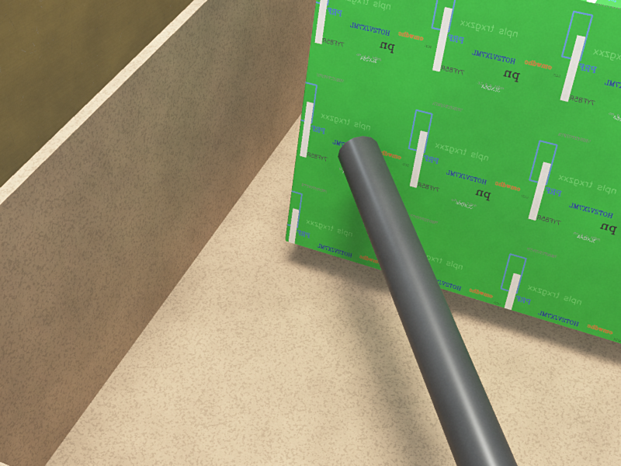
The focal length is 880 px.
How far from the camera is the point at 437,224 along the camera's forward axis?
52.7 cm

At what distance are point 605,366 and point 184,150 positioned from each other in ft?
0.918

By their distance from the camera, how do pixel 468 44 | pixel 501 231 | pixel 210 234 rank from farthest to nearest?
pixel 210 234 → pixel 501 231 → pixel 468 44

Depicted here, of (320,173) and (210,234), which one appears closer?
(320,173)

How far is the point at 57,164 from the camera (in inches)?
15.96

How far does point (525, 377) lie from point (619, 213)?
0.110m

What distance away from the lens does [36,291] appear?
0.419 metres

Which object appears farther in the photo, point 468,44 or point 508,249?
point 508,249

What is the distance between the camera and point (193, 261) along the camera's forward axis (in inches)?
22.95

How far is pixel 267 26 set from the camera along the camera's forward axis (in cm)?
58.8

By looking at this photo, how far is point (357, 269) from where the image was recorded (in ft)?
1.896

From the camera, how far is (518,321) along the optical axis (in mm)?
547

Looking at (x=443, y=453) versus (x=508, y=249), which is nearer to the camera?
(x=443, y=453)

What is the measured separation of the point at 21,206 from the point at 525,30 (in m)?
0.269

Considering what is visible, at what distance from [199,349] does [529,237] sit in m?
0.205

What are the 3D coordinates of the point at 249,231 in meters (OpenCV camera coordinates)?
(-0.042, -0.001, 0.604)

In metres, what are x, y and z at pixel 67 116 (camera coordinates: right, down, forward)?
(-0.269, -0.130, 0.982)

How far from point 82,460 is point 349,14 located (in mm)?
286

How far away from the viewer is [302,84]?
0.683 metres

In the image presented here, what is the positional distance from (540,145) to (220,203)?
0.220 m

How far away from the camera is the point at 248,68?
578 mm

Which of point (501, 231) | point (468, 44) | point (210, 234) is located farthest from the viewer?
point (210, 234)

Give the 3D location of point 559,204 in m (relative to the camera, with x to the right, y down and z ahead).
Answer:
(0.139, -0.016, 0.494)
